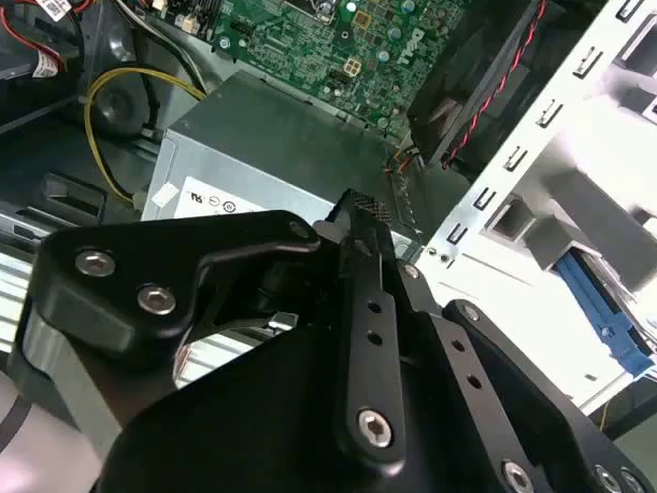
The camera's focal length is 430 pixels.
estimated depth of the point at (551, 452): 4 inches
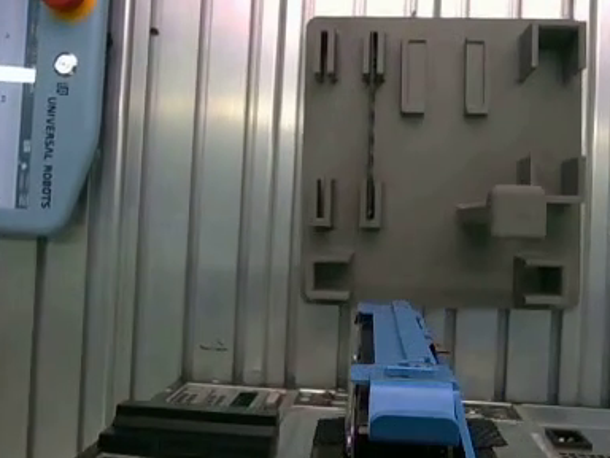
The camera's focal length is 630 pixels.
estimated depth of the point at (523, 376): 18 inches
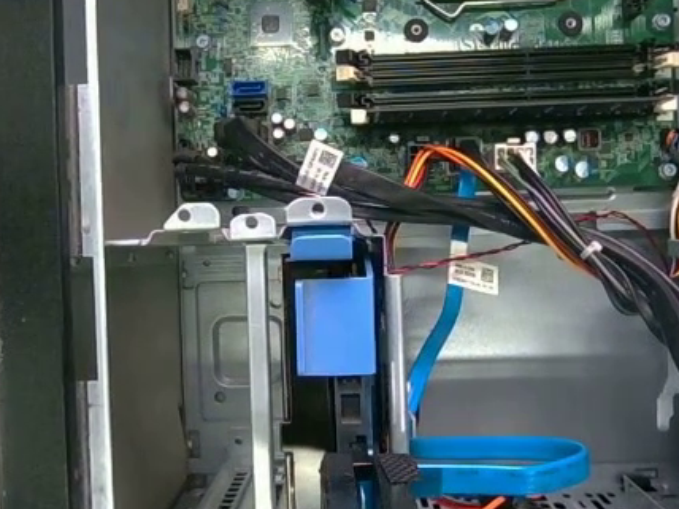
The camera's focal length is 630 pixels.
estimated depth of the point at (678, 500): 12 inches
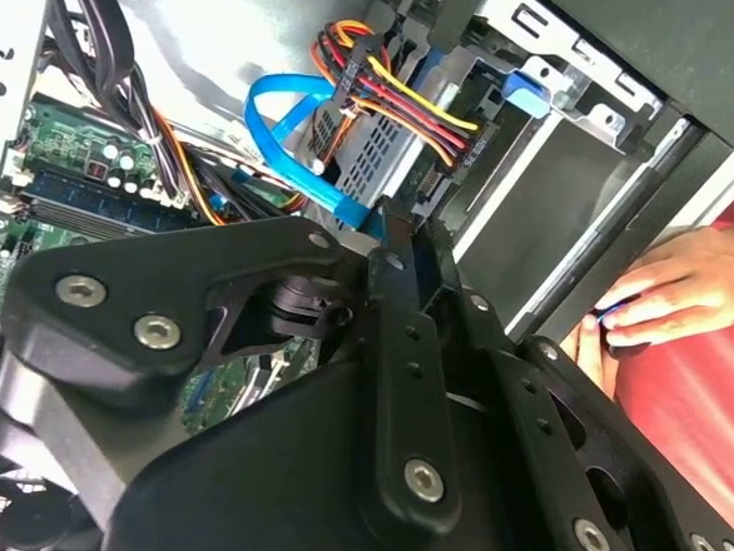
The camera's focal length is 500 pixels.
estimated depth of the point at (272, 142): 6 inches
